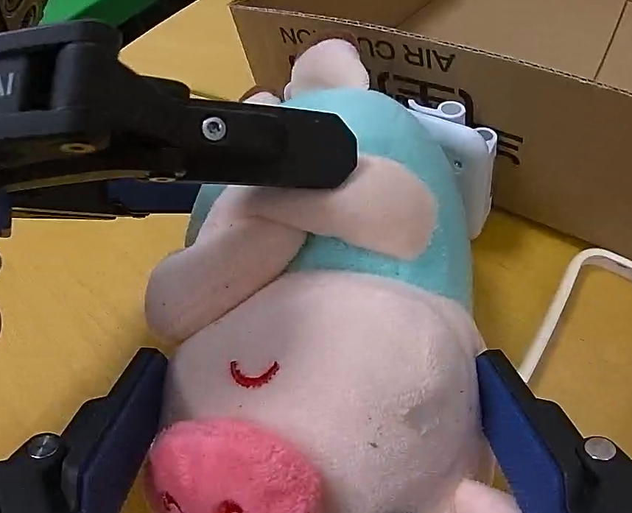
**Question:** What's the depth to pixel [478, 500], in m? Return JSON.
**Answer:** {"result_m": 0.086}

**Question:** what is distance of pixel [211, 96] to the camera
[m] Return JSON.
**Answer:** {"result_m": 0.343}

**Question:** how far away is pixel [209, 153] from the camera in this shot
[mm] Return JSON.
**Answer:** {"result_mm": 90}

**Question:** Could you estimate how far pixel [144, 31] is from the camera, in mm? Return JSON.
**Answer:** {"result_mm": 926}

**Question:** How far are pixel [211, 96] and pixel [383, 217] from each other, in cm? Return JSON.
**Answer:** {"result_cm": 28.0}

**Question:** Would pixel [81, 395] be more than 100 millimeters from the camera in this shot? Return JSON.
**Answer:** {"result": true}

